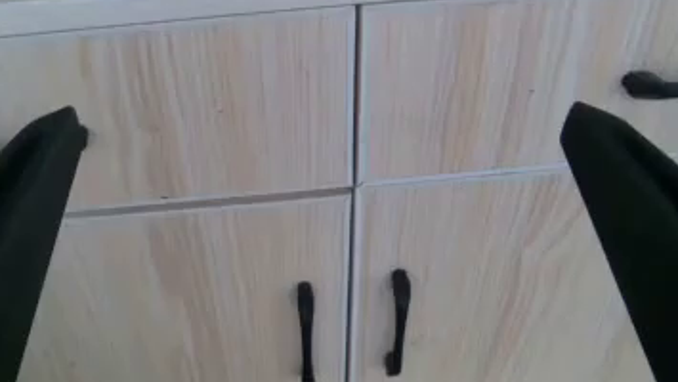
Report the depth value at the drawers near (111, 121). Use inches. The drawers near (111, 121) lies at roughly 14.0 inches from the camera.
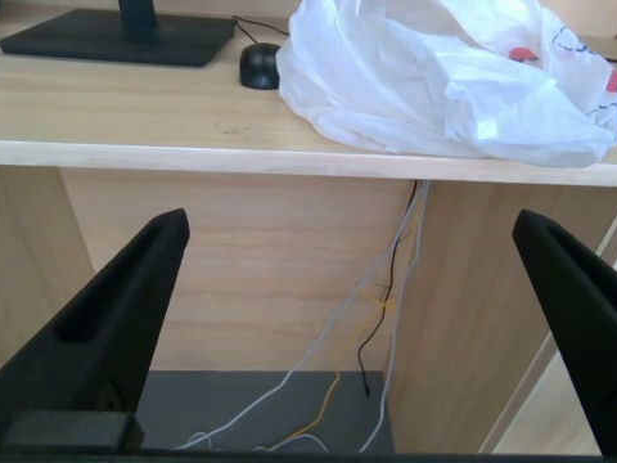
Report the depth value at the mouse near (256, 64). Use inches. The mouse near (256, 64) lies at roughly 16.4 inches from the camera.
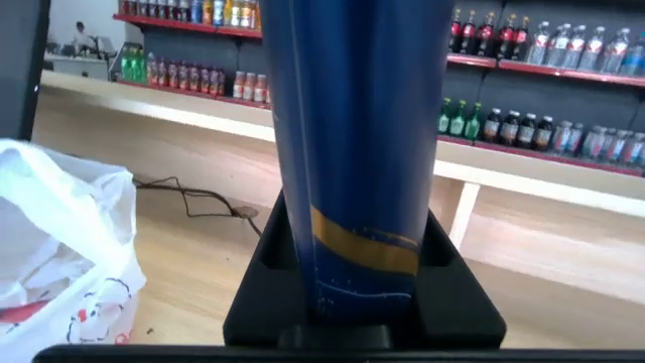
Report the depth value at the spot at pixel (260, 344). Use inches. The spot at pixel (260, 344) lies at roughly 2.5 inches from the camera.
